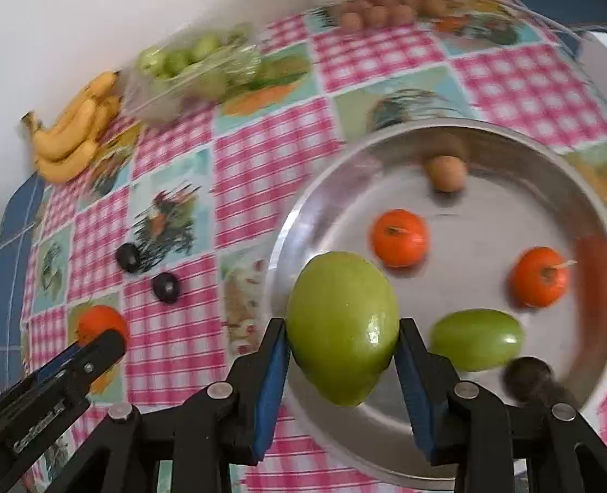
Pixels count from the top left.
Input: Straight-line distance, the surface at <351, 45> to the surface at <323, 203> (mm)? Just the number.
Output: 213
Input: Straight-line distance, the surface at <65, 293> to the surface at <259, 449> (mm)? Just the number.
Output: 415
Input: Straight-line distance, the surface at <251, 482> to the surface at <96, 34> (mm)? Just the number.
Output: 574
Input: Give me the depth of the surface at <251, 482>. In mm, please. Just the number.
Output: 200
